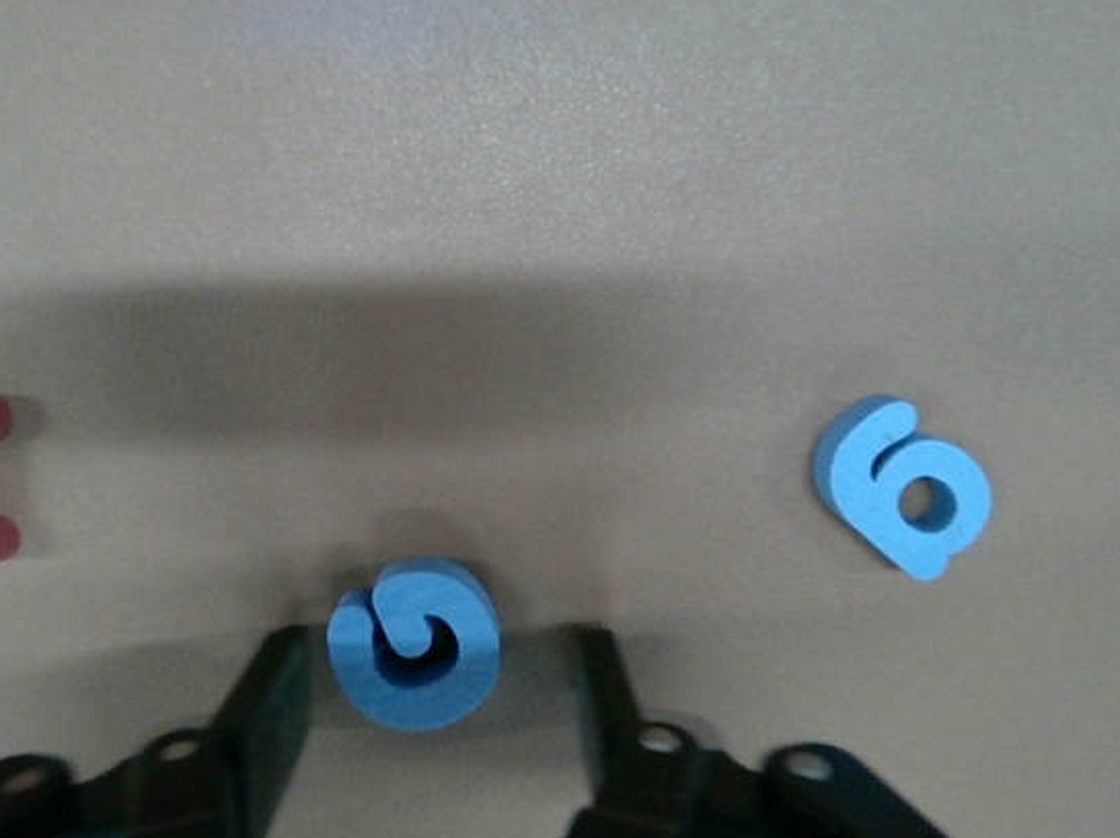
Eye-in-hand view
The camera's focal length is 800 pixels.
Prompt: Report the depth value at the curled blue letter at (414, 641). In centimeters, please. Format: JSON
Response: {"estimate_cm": 15}

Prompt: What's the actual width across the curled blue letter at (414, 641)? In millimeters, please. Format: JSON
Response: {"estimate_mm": 32}

